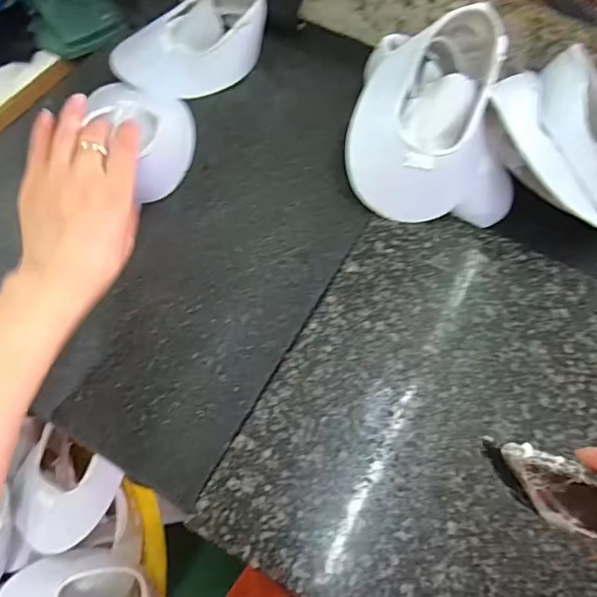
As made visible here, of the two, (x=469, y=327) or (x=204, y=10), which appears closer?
(x=469, y=327)

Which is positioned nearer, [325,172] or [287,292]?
[287,292]

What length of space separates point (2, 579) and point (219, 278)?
42.9cm

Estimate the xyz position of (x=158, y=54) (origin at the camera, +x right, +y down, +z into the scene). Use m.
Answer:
(-0.145, -0.253, 0.518)

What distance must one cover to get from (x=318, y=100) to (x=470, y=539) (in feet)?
1.419

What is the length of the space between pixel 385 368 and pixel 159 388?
0.590ft

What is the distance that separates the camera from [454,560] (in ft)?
1.138

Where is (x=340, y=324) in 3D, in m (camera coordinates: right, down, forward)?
(0.035, 0.022, 0.423)

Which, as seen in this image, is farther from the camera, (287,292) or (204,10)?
(204,10)

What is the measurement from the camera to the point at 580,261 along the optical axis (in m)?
0.494

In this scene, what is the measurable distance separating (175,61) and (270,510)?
44.1 cm

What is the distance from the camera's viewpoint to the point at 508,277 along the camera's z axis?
0.456 meters

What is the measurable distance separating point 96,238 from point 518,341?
341 millimetres

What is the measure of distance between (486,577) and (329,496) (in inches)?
4.53

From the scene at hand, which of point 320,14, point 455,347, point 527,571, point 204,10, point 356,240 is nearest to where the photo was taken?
point 527,571

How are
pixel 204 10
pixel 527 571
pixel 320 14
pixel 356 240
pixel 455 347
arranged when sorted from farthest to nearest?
pixel 320 14 > pixel 204 10 > pixel 356 240 > pixel 455 347 > pixel 527 571

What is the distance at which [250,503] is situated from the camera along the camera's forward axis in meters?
0.356

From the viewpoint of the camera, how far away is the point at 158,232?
443mm

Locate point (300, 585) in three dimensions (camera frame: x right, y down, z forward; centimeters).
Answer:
(0.1, 19.0, 33.4)

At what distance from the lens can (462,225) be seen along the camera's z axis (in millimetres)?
475

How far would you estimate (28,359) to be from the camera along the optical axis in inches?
12.54

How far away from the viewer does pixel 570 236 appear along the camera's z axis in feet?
1.637

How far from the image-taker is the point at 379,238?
1.515 ft
